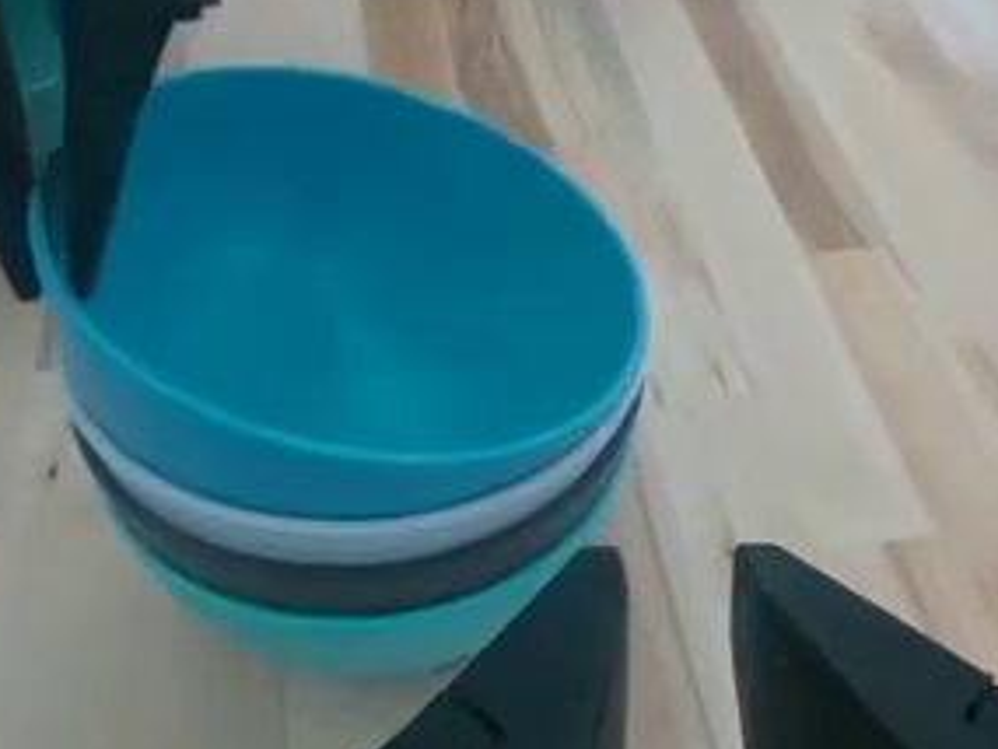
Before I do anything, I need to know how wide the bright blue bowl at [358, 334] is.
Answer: It measures about 5.5 inches.
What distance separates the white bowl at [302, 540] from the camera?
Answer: 9.8 inches.
